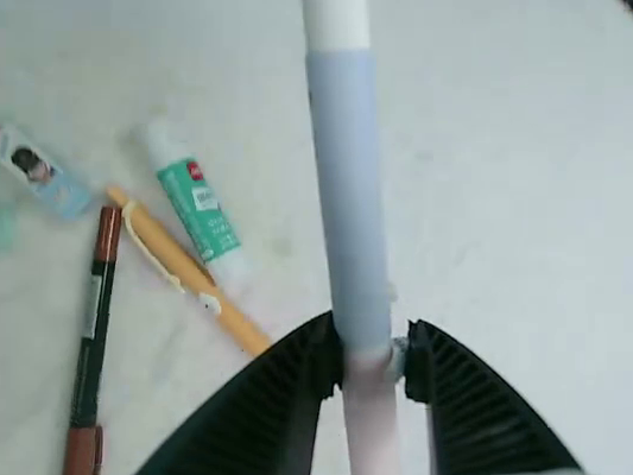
How wide is the glue stick located at (184, 184), so I know how far to open the claw? roughly 1.9 cm
